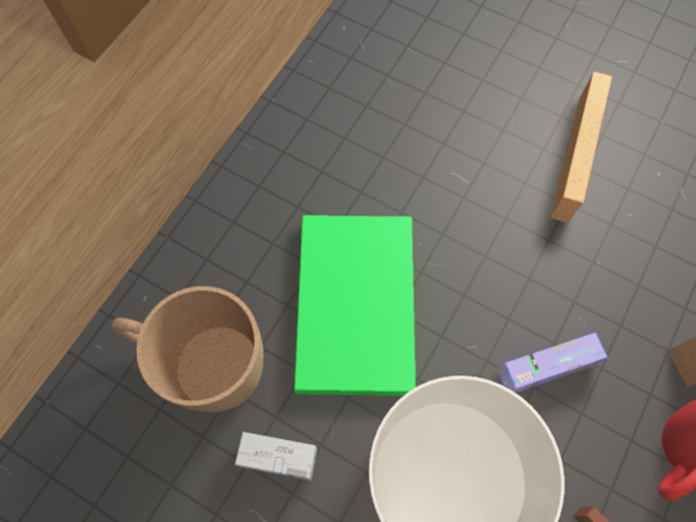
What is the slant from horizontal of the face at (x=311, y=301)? approximately 0°
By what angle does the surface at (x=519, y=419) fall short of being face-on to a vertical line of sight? approximately 87°
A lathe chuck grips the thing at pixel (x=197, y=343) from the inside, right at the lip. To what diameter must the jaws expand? approximately 92 mm
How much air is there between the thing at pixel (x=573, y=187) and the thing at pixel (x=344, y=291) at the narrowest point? approximately 146 mm
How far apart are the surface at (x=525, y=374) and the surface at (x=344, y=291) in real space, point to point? approximately 182 mm
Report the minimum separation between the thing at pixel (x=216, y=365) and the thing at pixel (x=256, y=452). approximately 24 mm
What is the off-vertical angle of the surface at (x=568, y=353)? approximately 90°
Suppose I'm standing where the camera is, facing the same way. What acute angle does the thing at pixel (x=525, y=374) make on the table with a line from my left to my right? approximately 18°
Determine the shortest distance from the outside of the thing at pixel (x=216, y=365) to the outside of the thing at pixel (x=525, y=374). approximately 216 mm
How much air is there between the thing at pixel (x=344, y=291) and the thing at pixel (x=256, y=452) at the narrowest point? approximately 46 mm
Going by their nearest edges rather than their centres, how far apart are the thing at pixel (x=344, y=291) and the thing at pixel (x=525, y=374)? approximately 80 mm
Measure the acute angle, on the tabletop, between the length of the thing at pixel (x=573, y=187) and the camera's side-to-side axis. approximately 71°
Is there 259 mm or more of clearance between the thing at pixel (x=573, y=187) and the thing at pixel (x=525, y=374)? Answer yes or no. no
